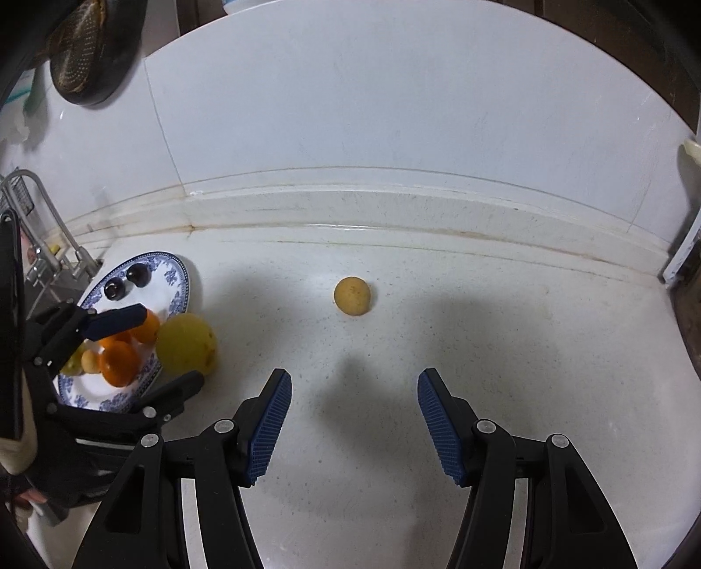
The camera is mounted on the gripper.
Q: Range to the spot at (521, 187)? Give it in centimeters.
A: 21.8 cm
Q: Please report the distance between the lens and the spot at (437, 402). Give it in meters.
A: 0.092 m
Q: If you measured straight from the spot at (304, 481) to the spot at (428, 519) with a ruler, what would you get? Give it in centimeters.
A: 7.7 cm
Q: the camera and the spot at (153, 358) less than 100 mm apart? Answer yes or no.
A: No
